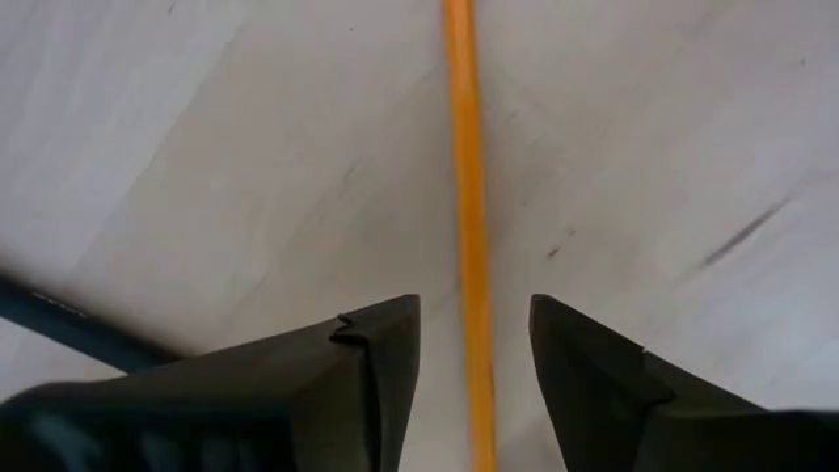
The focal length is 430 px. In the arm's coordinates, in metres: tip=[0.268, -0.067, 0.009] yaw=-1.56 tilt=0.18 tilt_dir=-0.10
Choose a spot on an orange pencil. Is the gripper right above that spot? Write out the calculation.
Orange pencil: at (464, 92)
Spot straight below the gripper: (455, 293)
Error right in the image ≈ 0.002 m
Error up in the image ≈ 0.057 m
Image right, in the arm's axes = (cos(yaw), sin(yaw)) = (cos(-1.56), sin(-1.56)) = (0.011, -1.000)
Image up, in the arm's axes = (-sin(yaw), cos(yaw)) = (1.000, 0.011)
Move = error right * image right + error up * image up = 0.002 * (0.011, -1.000) + 0.057 * (1.000, 0.011) = (0.057, -0.001) m
Target = tip + move = (0.268, -0.067) + (0.057, -0.001) = (0.325, -0.068) m
Distance to move = sqrt(0.057^2 + (-0.001)^2) = 0.057 m
Lined up (within 0.02 m)? 0.057 >= 0.02, so no
